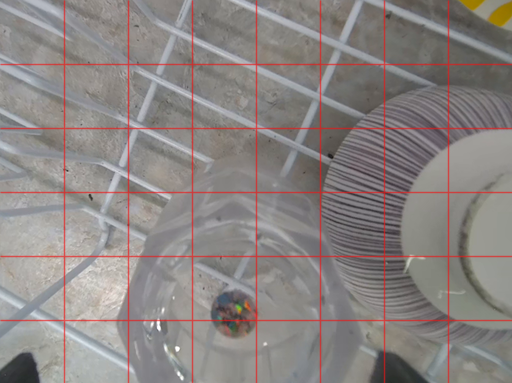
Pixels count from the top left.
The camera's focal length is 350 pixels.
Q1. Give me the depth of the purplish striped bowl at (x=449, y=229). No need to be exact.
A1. Approximately 13 cm

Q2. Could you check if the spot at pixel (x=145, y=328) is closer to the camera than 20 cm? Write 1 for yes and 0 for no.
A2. 1

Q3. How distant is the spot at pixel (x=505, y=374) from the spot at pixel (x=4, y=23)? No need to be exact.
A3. Approximately 36 cm

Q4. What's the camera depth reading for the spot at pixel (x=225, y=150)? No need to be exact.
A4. Approximately 21 cm

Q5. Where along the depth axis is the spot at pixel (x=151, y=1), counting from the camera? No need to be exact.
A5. Approximately 20 cm

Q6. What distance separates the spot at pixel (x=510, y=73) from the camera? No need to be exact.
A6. Approximately 21 cm

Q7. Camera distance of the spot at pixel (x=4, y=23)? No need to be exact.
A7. Approximately 19 cm

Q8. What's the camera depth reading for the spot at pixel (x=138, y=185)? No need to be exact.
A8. Approximately 21 cm

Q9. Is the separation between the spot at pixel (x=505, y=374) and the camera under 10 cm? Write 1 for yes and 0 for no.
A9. 0

